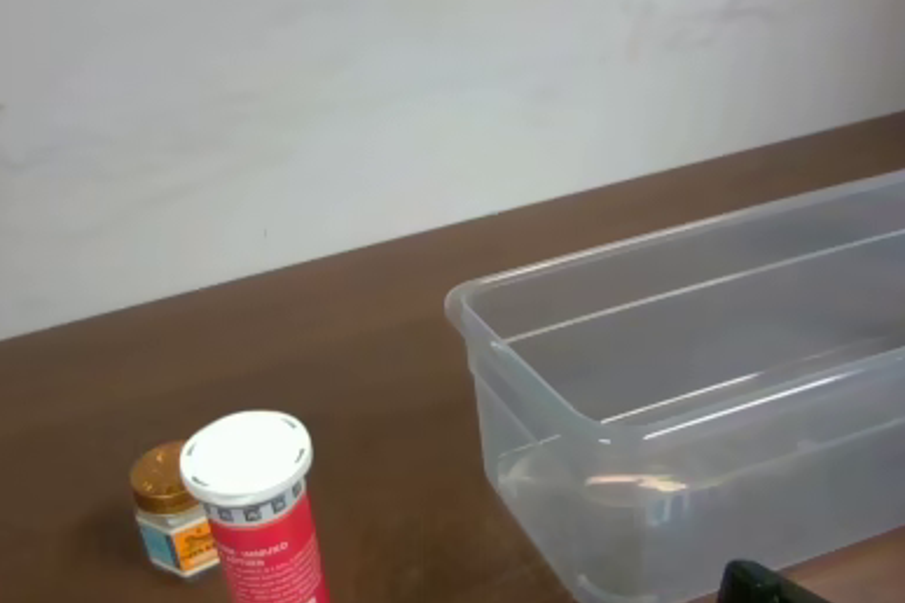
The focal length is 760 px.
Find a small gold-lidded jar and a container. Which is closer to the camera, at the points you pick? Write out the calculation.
Small gold-lidded jar: pixel (169, 510), depth ~ 33.0 cm
Container: pixel (786, 428), depth ~ 25.0 cm
Compare the depths: 25.0 < 33.0
Closer: container
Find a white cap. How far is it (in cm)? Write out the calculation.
Pixel: (246, 454)
Edges: (184, 470), (310, 445)
Size in the image = sqrt((310 - 184)**2 + (470 - 445)**2) = 128 px
Actual size ~ 3.1 cm
Depth = focal length * actual size / size in the image = 760 * 3.1 / 128 = 18.4 cm
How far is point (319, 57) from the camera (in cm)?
58.9
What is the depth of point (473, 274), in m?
0.585
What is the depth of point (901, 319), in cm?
42.0
